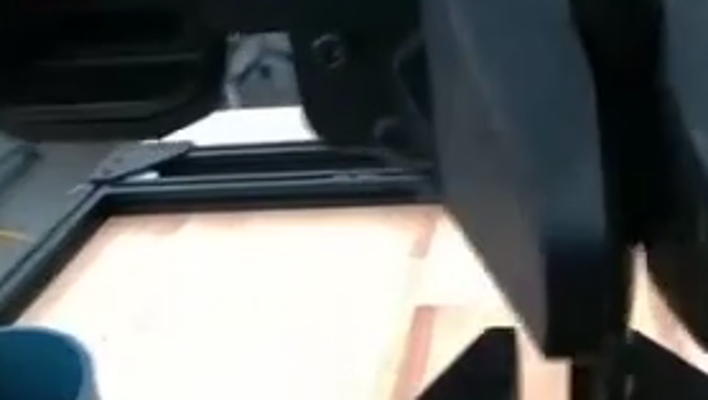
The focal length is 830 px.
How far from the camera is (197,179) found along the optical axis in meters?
0.629

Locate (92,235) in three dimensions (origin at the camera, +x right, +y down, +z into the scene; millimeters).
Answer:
(-179, 26, 616)

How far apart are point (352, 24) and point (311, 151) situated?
20.93 inches

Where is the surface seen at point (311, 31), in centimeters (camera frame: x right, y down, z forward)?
(-0.5, -2.2, 11.3)

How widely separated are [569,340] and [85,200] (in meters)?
0.597

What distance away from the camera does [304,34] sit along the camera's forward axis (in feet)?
0.371

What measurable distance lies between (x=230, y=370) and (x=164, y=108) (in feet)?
1.119

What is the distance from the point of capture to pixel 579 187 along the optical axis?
0.072 metres

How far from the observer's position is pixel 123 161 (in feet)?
2.203

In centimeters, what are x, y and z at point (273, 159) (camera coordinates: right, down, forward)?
(-5.7, -3.0, 64.6)

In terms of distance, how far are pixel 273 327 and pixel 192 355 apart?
4.6 centimetres

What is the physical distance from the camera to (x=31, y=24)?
143mm

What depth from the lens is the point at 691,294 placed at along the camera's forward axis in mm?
76

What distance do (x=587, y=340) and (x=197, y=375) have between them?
1.336 ft

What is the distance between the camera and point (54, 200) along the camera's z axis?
2.685 metres

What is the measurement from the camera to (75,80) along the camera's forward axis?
0.140 meters

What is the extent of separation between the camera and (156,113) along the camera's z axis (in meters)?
0.136

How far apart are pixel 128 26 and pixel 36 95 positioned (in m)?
0.018
